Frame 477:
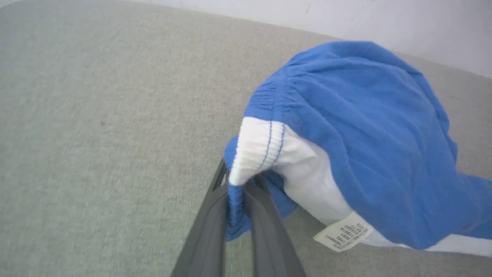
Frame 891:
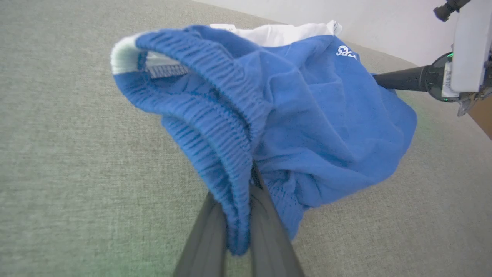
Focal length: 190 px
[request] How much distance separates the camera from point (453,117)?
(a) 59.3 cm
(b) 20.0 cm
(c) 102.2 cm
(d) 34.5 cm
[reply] (d)
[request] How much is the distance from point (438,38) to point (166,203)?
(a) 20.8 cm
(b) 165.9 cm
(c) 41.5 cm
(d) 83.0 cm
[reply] (d)
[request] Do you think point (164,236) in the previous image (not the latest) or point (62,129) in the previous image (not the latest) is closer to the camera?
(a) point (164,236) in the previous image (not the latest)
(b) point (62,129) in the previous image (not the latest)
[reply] (a)
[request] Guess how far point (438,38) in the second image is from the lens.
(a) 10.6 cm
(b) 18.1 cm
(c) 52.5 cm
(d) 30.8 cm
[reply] (c)
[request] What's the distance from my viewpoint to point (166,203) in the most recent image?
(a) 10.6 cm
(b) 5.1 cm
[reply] (a)
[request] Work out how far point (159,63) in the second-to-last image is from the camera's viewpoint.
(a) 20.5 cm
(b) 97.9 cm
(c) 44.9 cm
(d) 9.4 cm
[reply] (a)
